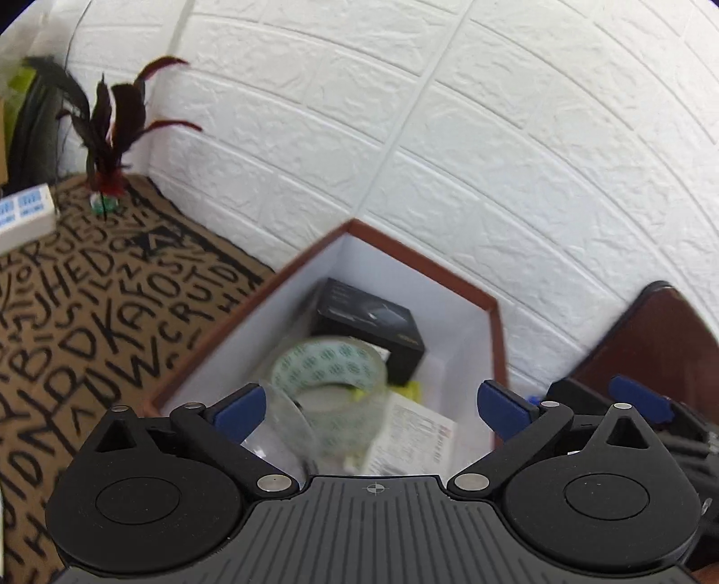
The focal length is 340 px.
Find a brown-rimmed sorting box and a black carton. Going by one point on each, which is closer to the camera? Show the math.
Brown-rimmed sorting box: at (458, 319), depth ~ 37.0 cm
Black carton: at (348, 311), depth ~ 30.0 cm
Compare the depths: 30.0 < 37.0
Closer to the camera: black carton
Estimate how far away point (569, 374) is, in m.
0.37
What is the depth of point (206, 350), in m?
0.16
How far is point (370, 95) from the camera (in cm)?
28.1
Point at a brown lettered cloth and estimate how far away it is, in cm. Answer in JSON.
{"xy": [103, 305], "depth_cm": 23.9}
